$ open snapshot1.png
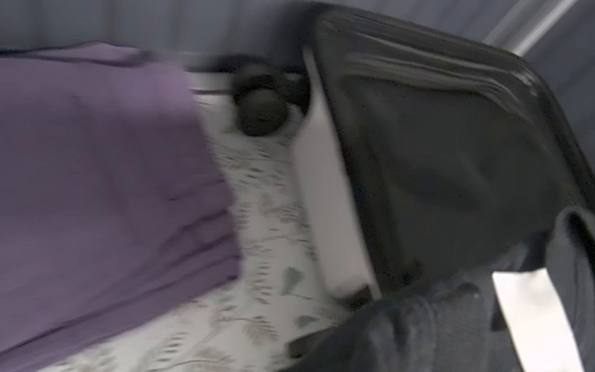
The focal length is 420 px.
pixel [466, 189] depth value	0.437 metres
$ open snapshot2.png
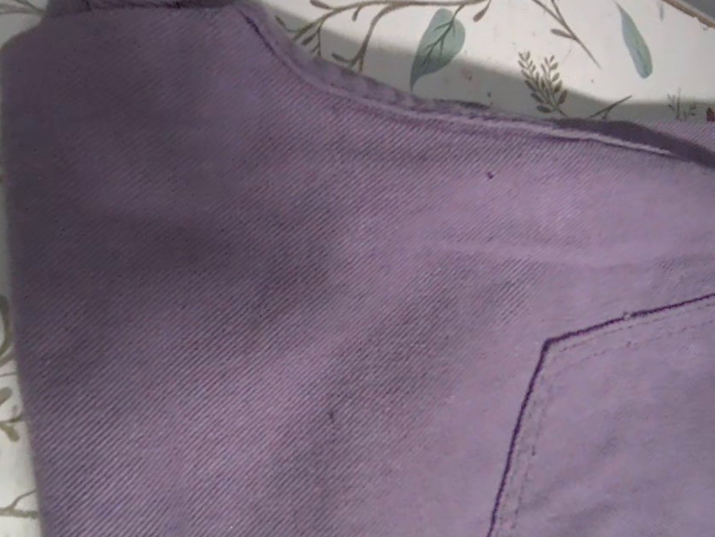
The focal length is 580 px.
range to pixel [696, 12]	0.318 metres
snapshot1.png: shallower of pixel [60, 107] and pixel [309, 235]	pixel [60, 107]
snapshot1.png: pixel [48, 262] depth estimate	0.314 metres
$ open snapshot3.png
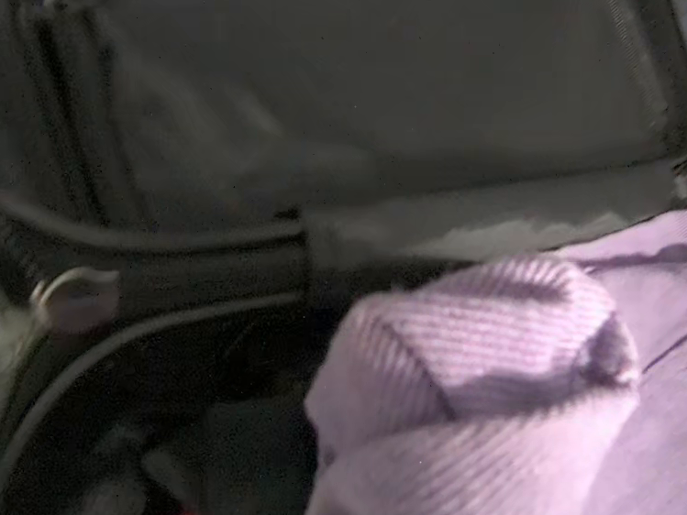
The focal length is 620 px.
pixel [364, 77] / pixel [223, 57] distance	0.052 metres
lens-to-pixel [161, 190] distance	0.169 metres
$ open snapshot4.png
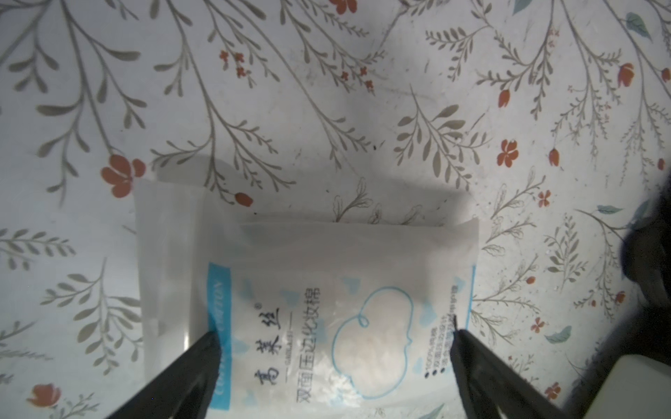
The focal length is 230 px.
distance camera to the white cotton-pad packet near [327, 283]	0.099 metres
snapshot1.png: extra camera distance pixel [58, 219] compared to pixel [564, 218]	0.124 metres
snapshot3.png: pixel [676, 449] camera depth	0.216 metres
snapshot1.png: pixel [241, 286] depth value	0.379 metres
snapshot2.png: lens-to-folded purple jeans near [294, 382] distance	0.146 metres
